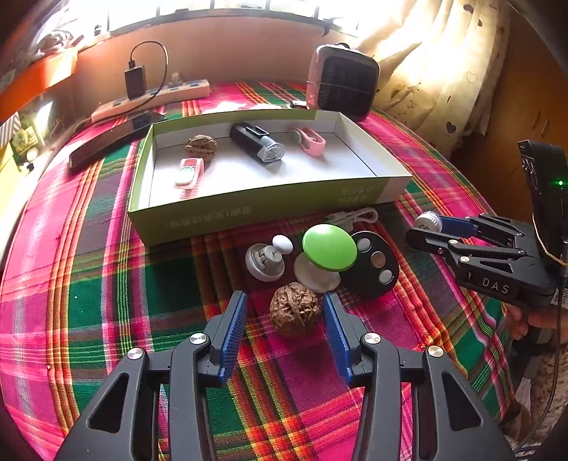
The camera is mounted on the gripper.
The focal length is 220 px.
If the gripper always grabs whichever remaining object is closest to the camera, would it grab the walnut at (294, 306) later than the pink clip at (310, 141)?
no
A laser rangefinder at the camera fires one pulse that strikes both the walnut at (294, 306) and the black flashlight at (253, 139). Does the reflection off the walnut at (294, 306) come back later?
no
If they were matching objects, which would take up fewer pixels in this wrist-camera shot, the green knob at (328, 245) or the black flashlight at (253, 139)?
the black flashlight
